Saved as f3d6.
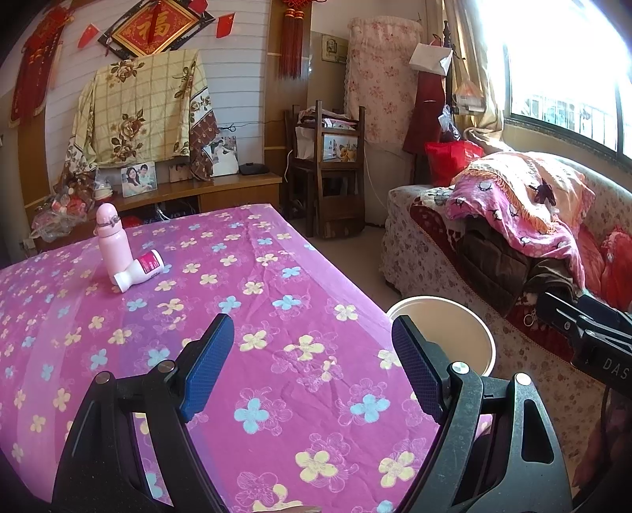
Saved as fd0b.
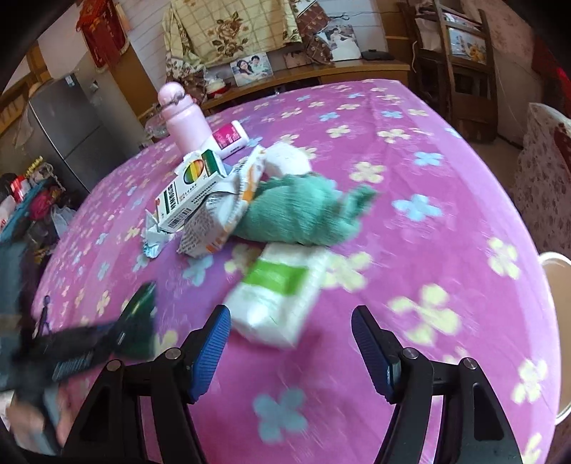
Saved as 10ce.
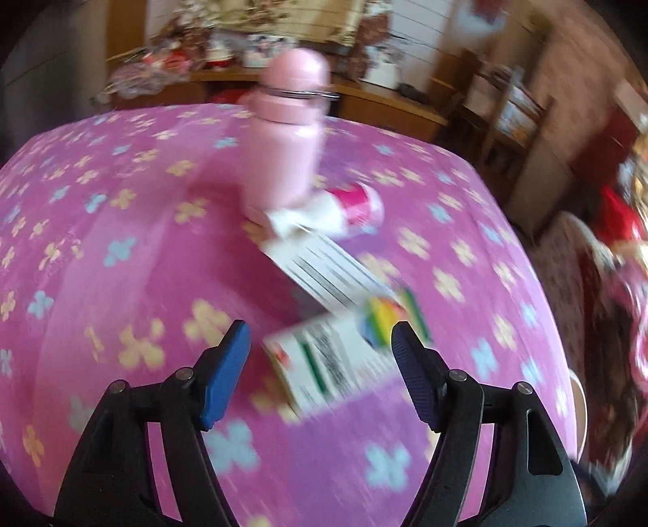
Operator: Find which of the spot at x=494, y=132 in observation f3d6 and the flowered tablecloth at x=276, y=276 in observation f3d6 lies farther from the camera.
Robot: The spot at x=494, y=132 in observation f3d6.
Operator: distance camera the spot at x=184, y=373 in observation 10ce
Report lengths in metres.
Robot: 0.072 m.
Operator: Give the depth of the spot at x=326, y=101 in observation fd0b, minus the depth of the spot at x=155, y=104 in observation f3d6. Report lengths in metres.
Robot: -0.670 m.
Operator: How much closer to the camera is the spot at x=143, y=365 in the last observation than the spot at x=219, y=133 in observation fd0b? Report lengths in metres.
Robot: 0.163 m.
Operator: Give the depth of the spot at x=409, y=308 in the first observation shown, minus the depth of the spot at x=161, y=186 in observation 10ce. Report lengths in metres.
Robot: 0.277 m.
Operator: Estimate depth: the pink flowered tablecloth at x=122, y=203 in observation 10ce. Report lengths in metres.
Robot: 0.228 m.
